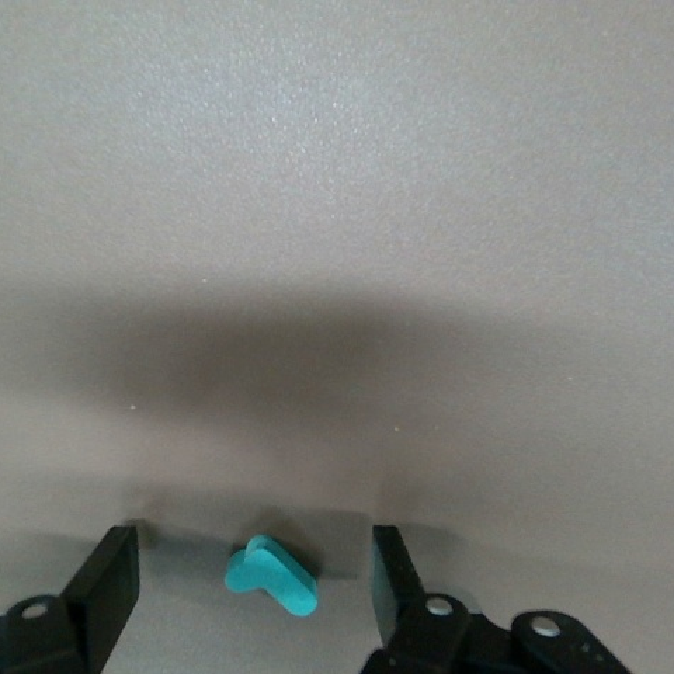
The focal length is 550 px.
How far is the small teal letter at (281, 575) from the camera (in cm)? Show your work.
Real span ≈ 2.6 cm
Endpoints: (231, 556), (318, 589)
Span in the image = √((318 − 231)² + (589 − 556)²) = 93 px
Distance from the camera = focal length × real span / span in the image = 550 × 2.6 / 93 = 15.4 cm
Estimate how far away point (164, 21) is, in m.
0.128
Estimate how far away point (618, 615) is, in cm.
16.0
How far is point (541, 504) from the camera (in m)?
0.152
